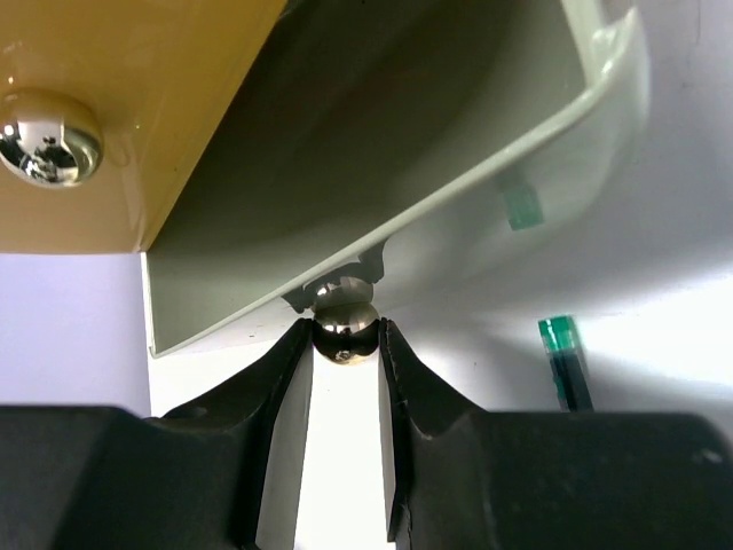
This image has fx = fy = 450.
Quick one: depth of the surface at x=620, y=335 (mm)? ~131 mm
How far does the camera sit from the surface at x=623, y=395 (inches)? ~5.2 in
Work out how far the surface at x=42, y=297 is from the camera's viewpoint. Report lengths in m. ~0.700 m
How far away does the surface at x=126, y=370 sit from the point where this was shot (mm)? ~761 mm
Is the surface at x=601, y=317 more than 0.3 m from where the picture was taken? nope
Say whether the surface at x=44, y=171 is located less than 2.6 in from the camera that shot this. nope
